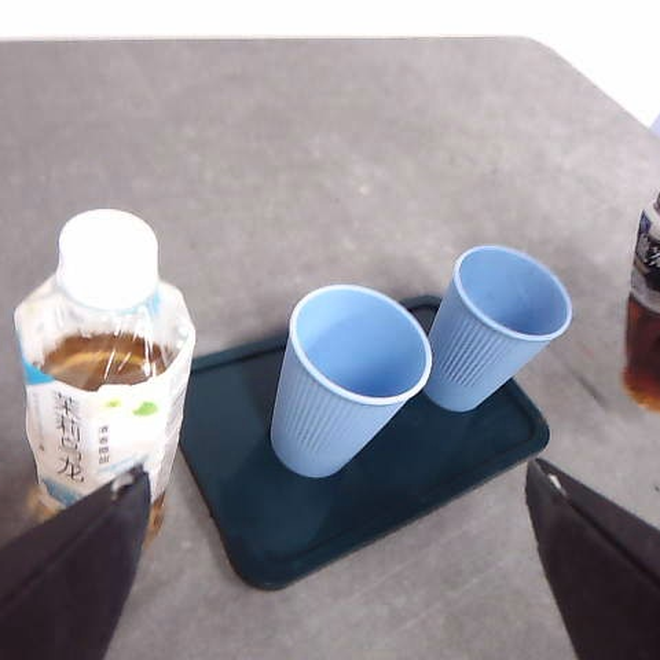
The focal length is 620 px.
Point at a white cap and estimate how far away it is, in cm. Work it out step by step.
Position in the image: (107, 250)
Endpoints: (107, 209), (107, 308)
Size in pixels = 308 - 209 = 99 px
Physical size ≈ 3.5 cm
Distance from the camera = focal length * physical size / size in pixels = 620 * 3.5 / 99 = 21.9 cm
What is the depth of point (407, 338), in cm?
37.5
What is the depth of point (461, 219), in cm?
65.2
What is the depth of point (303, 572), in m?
0.364
